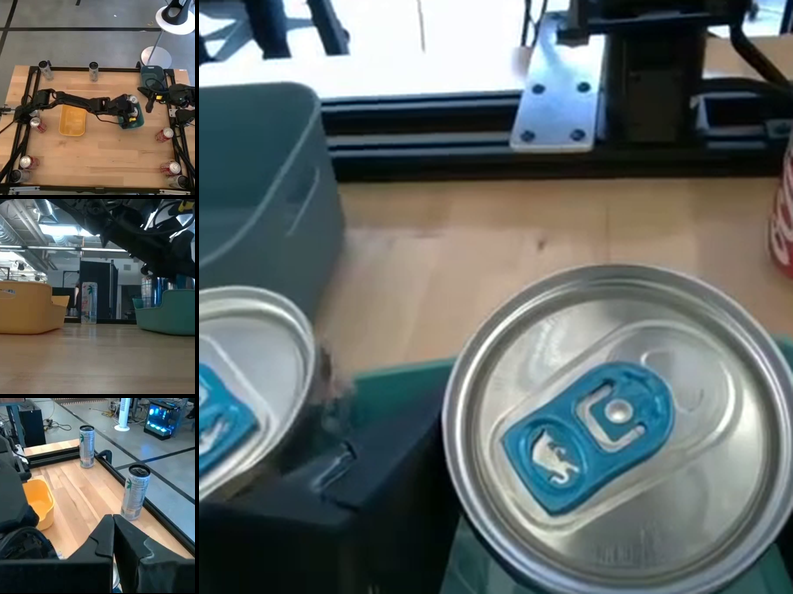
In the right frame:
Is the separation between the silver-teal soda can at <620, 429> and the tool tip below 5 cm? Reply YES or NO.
YES.

